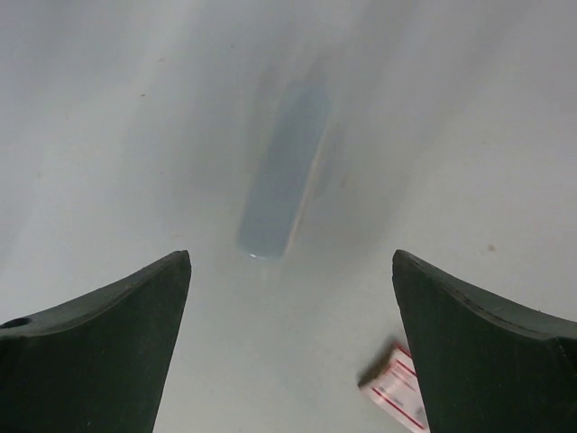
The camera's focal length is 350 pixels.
Looking at pixel <166, 292> and pixel <435, 196>, the one further back is pixel <435, 196>.
The depth of pixel <379, 359> exceeds that of pixel <516, 342> by 170 millimetres.
In the depth comparison of pixel <549, 414> and pixel <118, 40>, the closer one is pixel <549, 414>.
In this image, the depth of pixel <398, 330> is roughly 234 millimetres.
The actual distance between pixel <379, 359> and pixel <435, 196> is close to 115 millimetres.
Measured point to point, pixel <516, 342> and pixel <549, 414> are 13 millimetres apart.
